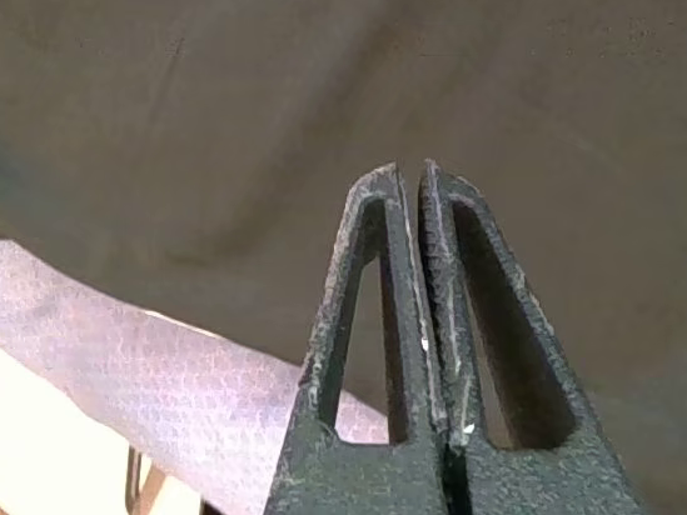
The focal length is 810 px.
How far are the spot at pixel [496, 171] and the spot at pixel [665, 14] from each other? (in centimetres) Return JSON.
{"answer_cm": 6.0}
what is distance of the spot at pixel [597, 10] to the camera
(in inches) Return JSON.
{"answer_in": 7.8}
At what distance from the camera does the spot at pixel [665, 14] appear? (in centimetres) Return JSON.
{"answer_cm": 19.3}
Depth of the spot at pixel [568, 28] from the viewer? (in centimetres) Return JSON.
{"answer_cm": 20.4}
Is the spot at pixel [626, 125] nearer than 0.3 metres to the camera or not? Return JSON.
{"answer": true}
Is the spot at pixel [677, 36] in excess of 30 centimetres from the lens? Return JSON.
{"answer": false}
